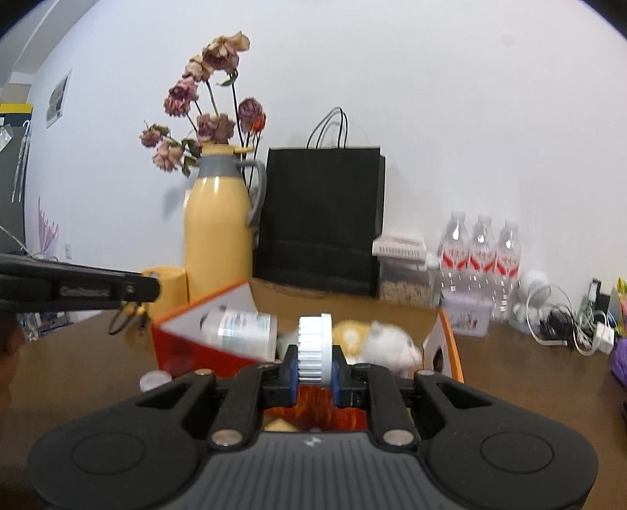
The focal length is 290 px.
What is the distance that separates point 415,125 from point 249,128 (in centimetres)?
36.4

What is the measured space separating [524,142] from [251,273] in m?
0.678

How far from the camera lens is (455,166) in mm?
553

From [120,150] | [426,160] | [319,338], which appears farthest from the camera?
[120,150]

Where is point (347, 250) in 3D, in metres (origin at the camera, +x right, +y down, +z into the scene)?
(0.065, -0.063, 0.563)

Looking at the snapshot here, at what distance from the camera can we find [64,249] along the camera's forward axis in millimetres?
1200

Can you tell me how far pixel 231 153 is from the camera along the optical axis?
19.34 inches

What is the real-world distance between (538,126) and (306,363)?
0.734 metres

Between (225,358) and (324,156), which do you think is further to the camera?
(324,156)

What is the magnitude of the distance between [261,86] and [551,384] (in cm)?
91.5

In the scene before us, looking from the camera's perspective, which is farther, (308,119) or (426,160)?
(308,119)

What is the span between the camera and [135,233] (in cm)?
93.3

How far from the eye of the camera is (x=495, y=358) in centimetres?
40.2

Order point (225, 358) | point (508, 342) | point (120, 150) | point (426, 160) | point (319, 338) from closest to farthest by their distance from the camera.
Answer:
point (319, 338)
point (225, 358)
point (508, 342)
point (426, 160)
point (120, 150)

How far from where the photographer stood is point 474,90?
1.593ft

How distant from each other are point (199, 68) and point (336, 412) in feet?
2.234

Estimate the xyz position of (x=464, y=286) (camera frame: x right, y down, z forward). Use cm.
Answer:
(31.7, 0.8, 55.7)

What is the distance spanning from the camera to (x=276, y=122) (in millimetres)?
666

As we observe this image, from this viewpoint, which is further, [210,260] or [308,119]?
[308,119]

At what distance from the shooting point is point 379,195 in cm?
52.4

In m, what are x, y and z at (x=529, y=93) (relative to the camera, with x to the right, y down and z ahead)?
(0.508, -0.445, 0.432)

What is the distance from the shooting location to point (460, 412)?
0.061m

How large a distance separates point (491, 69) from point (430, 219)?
423mm
